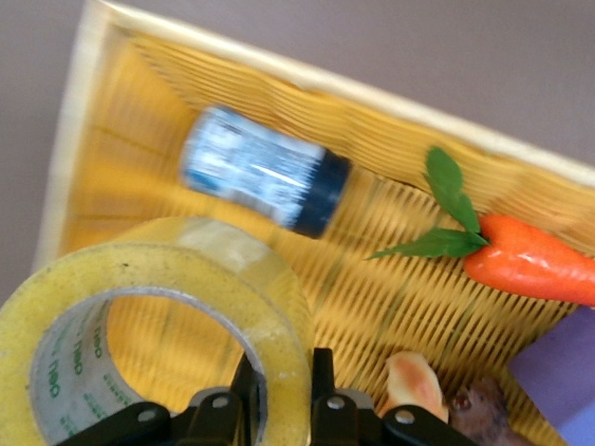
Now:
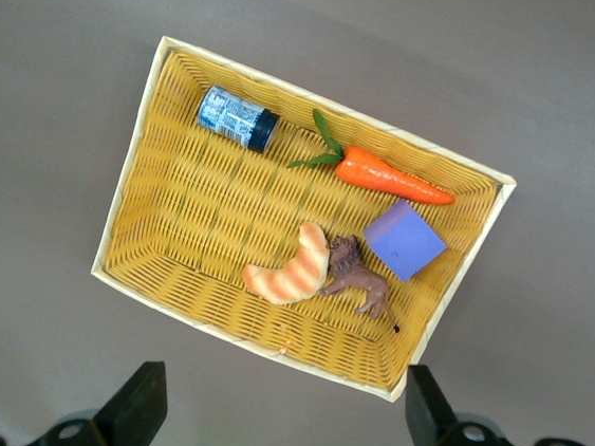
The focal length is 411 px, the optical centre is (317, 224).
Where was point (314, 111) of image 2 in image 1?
[433, 151]
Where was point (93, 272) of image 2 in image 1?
out of view
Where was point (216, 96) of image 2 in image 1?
[222, 130]
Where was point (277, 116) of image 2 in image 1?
[347, 163]
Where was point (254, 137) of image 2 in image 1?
[306, 212]
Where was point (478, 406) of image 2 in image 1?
out of view
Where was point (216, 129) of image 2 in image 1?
[223, 195]
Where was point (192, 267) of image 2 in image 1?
hidden
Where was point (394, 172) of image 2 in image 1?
[589, 265]
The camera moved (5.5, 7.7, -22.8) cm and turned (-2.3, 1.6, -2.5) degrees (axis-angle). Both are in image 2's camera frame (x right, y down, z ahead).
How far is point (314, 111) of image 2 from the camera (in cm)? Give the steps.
Same point in image 1: (433, 151)
Lens distortion: small
Without the rotation = (433, 151) rotated by (2.3, -1.6, 2.5) degrees = (425, 139)
Disparity in x = 425 − 314 = 111 px
Pixels from centre = 425 − 317 = 108 px
Depth = (focal length × move right − pixels from centre × move ahead) ÷ disparity = (411 × 5.5 − 108 × (-22.8)) ÷ 111 = (2260.5 − (-2462.4)) ÷ 111 = 4722.9 ÷ 111 = 42.5 cm
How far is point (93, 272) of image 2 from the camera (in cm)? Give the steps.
Same point in image 1: out of view, so can't triangulate
Estimated depth ≈ 45.5 cm
